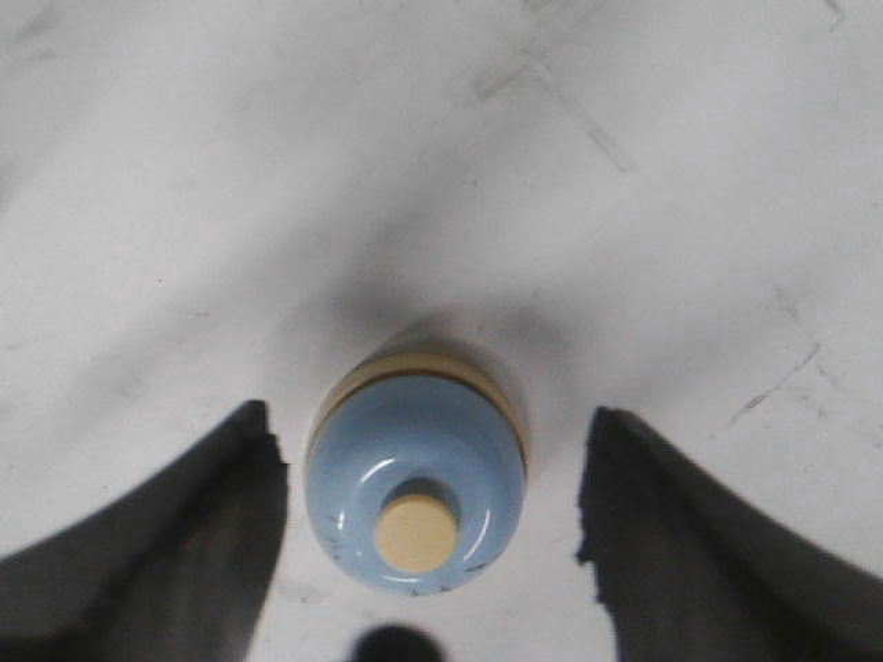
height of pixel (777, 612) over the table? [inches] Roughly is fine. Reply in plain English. Its height is 5 in.
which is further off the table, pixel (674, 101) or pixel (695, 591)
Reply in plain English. It's pixel (695, 591).
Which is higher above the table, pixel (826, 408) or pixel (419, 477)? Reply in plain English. Pixel (419, 477) is higher.
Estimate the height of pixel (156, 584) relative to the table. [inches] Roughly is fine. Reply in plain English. Its height is 4 in.
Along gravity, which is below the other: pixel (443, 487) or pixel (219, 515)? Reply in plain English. Pixel (443, 487) is lower.
